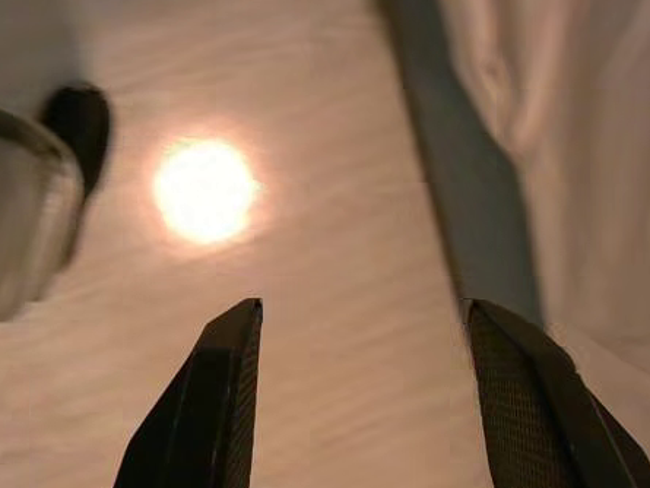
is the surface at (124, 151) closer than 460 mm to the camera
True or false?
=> False.
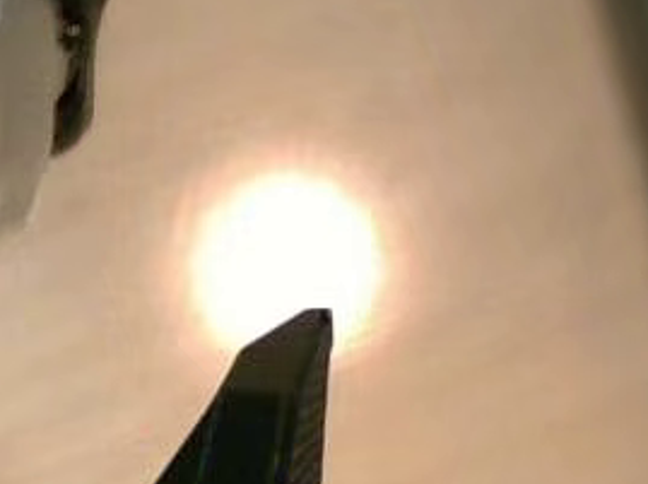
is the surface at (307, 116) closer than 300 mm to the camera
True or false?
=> False.
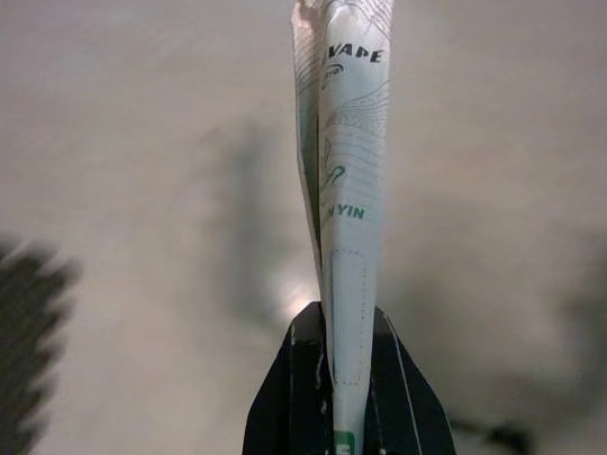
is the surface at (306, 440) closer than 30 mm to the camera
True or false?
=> False.
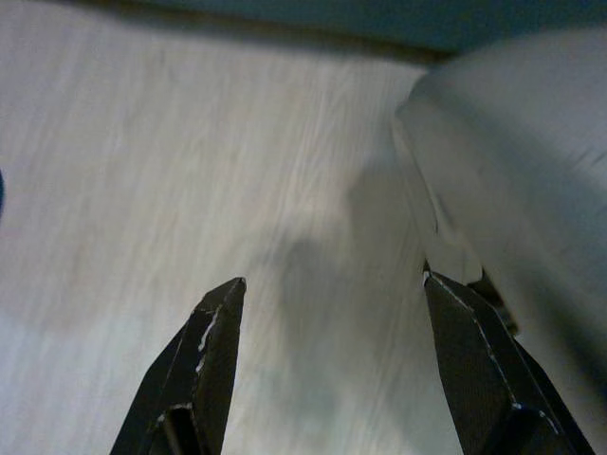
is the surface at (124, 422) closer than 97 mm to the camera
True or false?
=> True.
